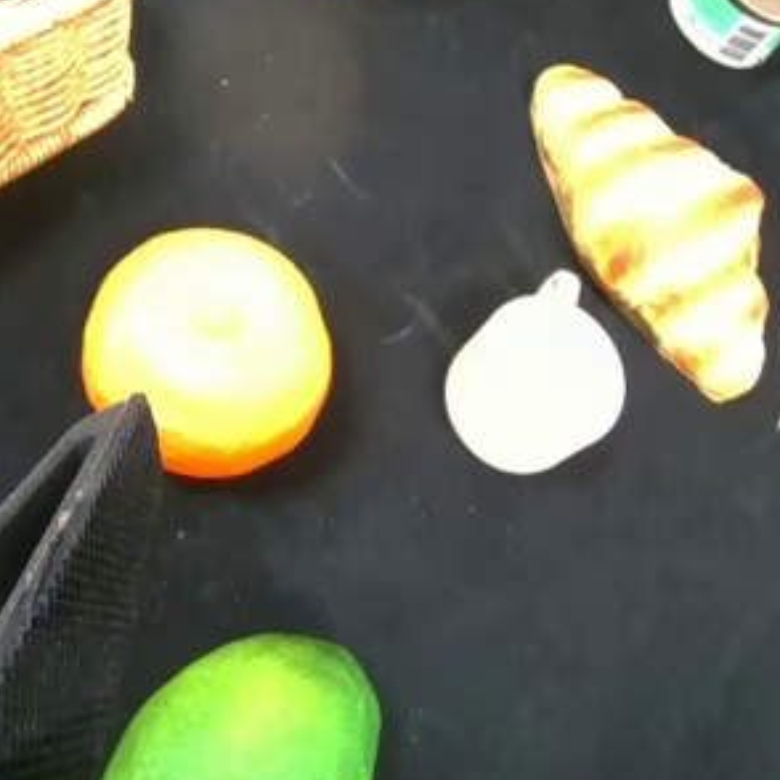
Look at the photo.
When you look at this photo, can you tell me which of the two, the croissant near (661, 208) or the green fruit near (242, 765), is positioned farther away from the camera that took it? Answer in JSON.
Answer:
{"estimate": "croissant"}
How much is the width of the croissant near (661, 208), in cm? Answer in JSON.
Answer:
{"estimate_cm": 6.5}
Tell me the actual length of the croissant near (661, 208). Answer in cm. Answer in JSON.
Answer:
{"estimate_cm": 13.6}
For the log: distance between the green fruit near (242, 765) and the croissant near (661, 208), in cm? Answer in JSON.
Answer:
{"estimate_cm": 24.9}
